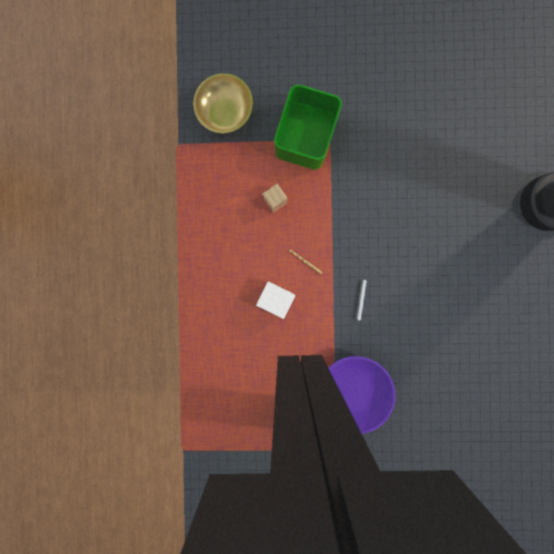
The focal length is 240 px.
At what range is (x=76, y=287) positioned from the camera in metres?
1.35

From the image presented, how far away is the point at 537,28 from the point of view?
0.39 metres

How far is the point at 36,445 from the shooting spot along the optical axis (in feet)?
4.44

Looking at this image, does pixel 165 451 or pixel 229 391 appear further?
pixel 165 451

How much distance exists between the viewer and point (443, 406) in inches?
15.51

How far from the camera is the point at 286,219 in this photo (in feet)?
1.31

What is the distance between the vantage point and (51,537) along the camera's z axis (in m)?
1.35

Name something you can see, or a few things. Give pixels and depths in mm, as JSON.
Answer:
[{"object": "cube", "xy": [275, 198], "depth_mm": 373}, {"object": "tray", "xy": [307, 127], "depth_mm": 396}, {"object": "bowl", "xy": [365, 391], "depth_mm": 393}, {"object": "block", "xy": [275, 300], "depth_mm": 370}]

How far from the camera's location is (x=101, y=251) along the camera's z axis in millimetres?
1344

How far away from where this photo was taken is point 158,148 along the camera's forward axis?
4.383ft

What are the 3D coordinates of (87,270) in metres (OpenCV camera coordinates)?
(-1.048, -0.036, 1.346)

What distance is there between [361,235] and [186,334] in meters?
0.33

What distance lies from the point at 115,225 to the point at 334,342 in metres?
1.42

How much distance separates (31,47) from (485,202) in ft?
7.45

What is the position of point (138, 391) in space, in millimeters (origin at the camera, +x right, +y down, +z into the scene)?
(-765, 629, 1339)

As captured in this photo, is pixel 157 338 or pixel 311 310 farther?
pixel 157 338

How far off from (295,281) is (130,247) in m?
1.27
